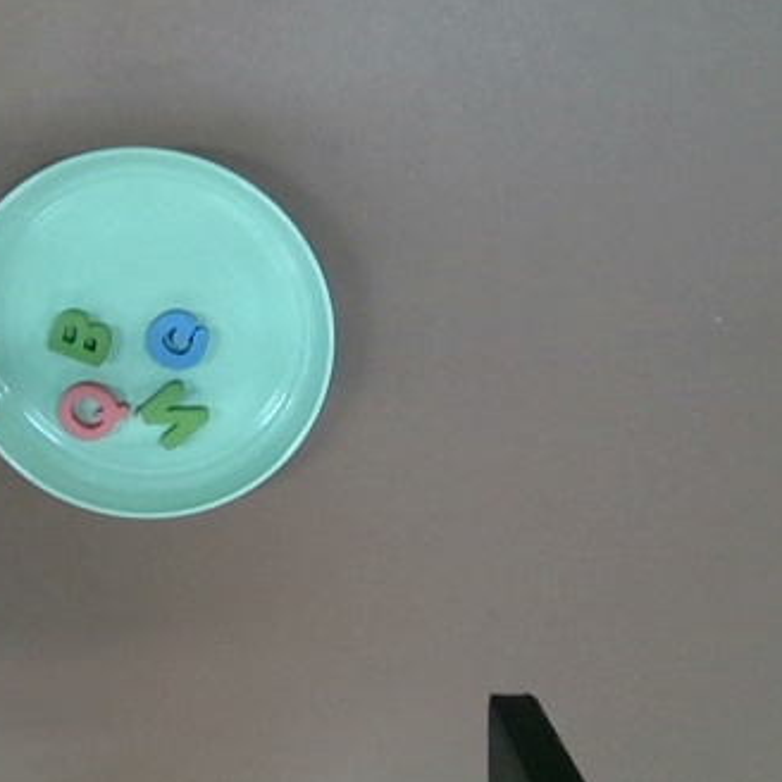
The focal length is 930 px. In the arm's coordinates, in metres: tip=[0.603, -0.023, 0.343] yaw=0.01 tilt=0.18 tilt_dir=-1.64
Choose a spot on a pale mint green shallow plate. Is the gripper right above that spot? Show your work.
Pale mint green shallow plate: pixel (120, 232)
Spot straight below the gripper: (259, 303)
Error right in the image ~ -0.071 m
Error up in the image ~ 0.039 m
Image right, in the arm's axes = (cos(yaw), sin(yaw)) = (cos(0.01), sin(0.01)) = (1.000, 0.010)
Image up, in the arm's axes = (-sin(yaw), cos(yaw)) = (-0.010, 1.000)
Move = error right * image right + error up * image up = -0.071 * (1.000, 0.010) + 0.039 * (-0.010, 1.000) = (-0.071, 0.038) m
New position = tip + move = (0.603, -0.023) + (-0.071, 0.038) = (0.532, 0.015) m
Length of the move = sqrt((-0.071)**2 + 0.038**2) = 0.081 m
Lined up (within 0.02 m)? 0.081 >= 0.02, so no
